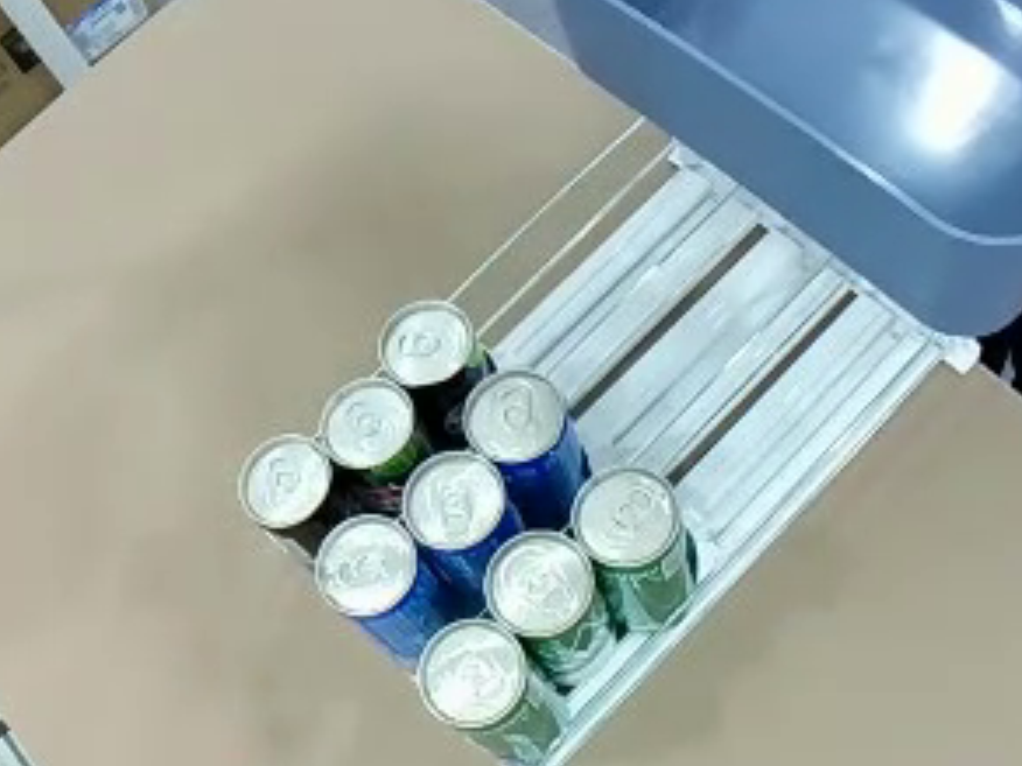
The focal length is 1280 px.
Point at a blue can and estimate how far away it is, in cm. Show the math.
Pixel: (516, 410)
Opposite edges: (498, 471), (570, 421)
Apparent size = sqrt((570 - 498)^2 + (471 - 421)^2) = 88 px
Actual size: about 4.3 cm
Depth = focal length * actual size / apparent size = 1280 * 4.3 / 88 = 62.5 cm
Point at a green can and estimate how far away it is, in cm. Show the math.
Pixel: (631, 529)
Opposite edges: (596, 565), (684, 531)
Apparent size = sqrt((684 - 596)^2 + (565 - 531)^2) = 94 px
Actual size: about 4.4 cm
Depth = focal length * actual size / apparent size = 1280 * 4.4 / 94 = 59.9 cm
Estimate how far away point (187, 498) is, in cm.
79.6
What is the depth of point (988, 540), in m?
0.72
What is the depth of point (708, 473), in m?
0.75
